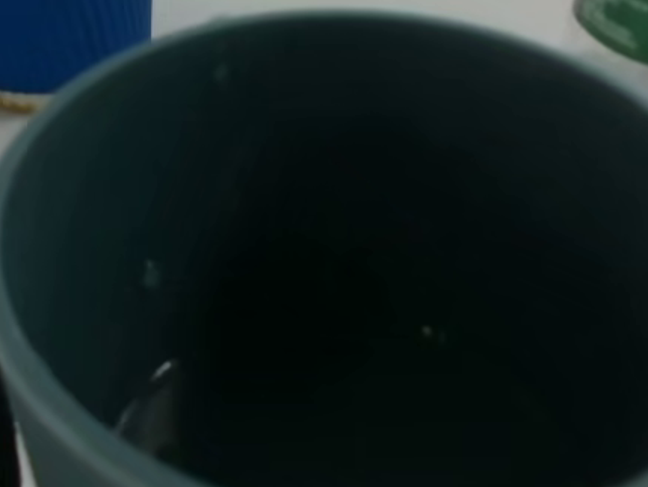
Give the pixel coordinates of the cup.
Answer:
(363, 297)

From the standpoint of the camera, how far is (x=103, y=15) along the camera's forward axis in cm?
28.1

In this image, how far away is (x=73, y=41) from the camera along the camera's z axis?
28.1 cm

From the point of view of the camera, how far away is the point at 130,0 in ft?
0.944

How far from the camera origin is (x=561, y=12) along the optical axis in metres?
0.368

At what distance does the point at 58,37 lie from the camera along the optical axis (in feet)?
0.911

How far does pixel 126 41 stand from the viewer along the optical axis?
0.963ft

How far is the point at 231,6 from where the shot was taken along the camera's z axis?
1.168ft
